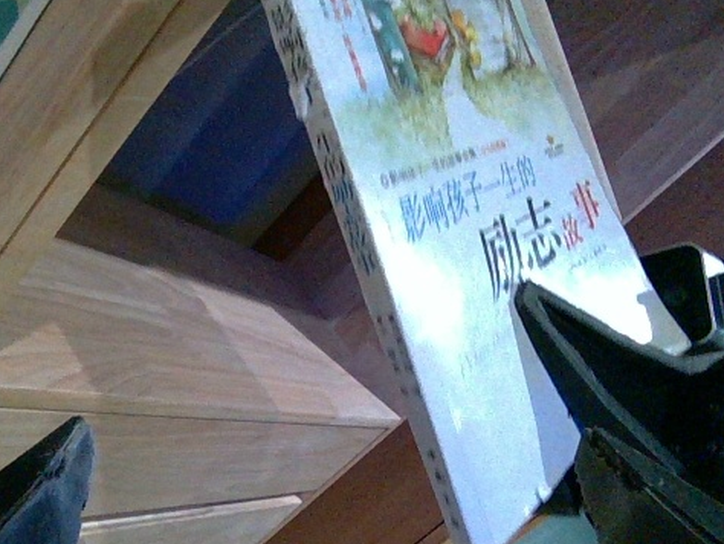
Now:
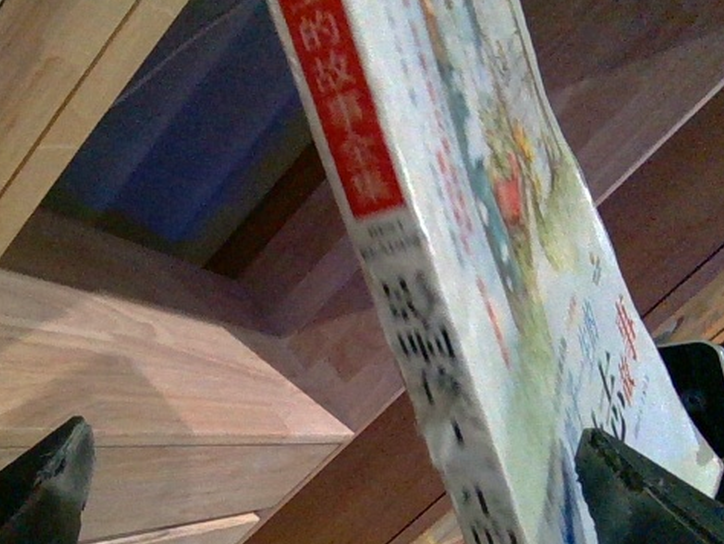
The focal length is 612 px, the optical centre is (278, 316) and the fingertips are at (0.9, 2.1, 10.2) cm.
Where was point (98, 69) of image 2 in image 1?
[176, 19]
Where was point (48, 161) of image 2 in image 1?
[123, 113]
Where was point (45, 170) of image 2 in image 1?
[120, 122]
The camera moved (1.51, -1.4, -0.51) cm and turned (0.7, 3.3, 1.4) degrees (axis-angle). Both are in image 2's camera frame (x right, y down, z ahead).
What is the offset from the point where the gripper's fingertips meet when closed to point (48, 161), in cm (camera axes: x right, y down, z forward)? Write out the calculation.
Match in image 1: (123, 113)
Lens distortion: small
Without the rotation = (123, 113) rotated by (-0.7, -3.3, -1.4) degrees = (81, 122)
Parallax in y = 122 - 161 = -39 px
Pixels from centre = 122 - 316 = -194 px
Depth = (focal length × move down - pixels from centre × move ahead) / parallax = (612 × (-1.4) - (-194) × (-0.51)) / (-39) = (-856.8 - 98.94) / (-39) = -955.74 / (-39) = 24.5 cm
Right of the camera = (x - centre x) × depth / focal length = (48 - 278) × 24.5 / 612 = -9.2 cm
Down from the camera = (y - centre y) × depth / focal length = (161 - 316) × 24.5 / 612 = -6.2 cm
Offset = (right, down, depth) - fingertips = (-9.2, -6.2, 24.5) - (0.9, 2.1, 10.2) = (-10.1, -8.3, 14.3) cm
Between the fingers? no
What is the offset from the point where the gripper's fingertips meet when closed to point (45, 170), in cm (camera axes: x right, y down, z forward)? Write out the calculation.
Match in image 1: (120, 122)
Lens distortion: small
Without the rotation = (120, 122) rotated by (-0.7, -3.3, -1.4) degrees = (78, 131)
Parallax in y = 131 - 170 = -39 px
Pixels from centre = 131 - 316 = -185 px
Depth = (focal length × move down - pixels from centre × move ahead) / parallax = (612 × (-1.4) - (-185) × (-0.51)) / (-39) = (-856.8 - 94.35) / (-39) = -951.15 / (-39) = 24.4 cm
Right of the camera = (x - centre x) × depth / focal length = (45 - 278) × 24.4 / 612 = -9.3 cm
Down from the camera = (y - centre y) × depth / focal length = (170 - 316) × 24.4 / 612 = -5.8 cm
Offset = (right, down, depth) - fingertips = (-9.3, -5.8, 24.4) - (0.9, 2.1, 10.2) = (-10.2, -7.9, 14.2) cm
Between the fingers? no
